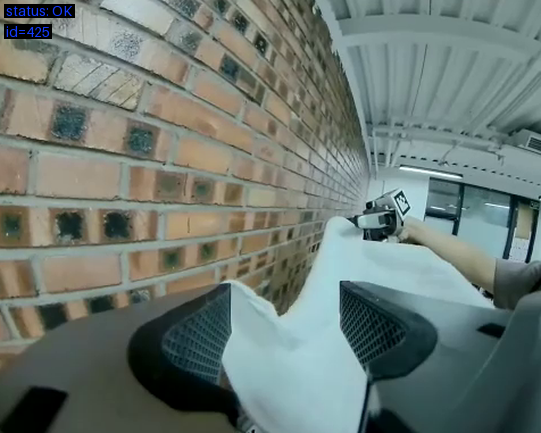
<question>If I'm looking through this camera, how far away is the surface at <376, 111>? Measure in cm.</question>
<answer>about 178.2 centimeters</answer>
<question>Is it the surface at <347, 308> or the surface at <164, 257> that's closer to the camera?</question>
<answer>the surface at <347, 308></answer>
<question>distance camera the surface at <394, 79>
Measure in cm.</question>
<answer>about 111.5 centimeters</answer>
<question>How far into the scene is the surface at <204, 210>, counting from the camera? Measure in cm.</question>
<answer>about 31.3 centimeters</answer>
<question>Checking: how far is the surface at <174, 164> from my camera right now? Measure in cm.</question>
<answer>about 24.4 centimeters</answer>
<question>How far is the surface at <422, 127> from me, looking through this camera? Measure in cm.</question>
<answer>about 169.7 centimeters</answer>
